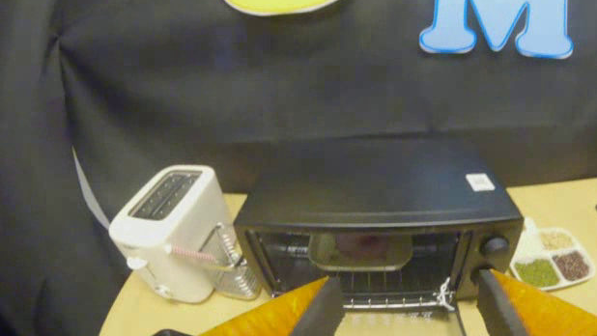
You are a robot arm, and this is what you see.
What distance separates pixel (242,222) from the camera? Give it in m.
0.363
At what distance from the camera does pixel (366,80) appear? Give it in m.
0.563
Quick one: depth of pixel (309,70)? Give it in m.
0.573
Please tell me the depth of pixel (219,122) as seen from the camera. Give it in m.
0.665
Give me the range from the camera to pixel (187,19). Give it in m.
0.559
Give me the depth of pixel (536,133). Give it in m.
0.532
For this image, is pixel (200,151) less than 0.35 m away from the camera?
no
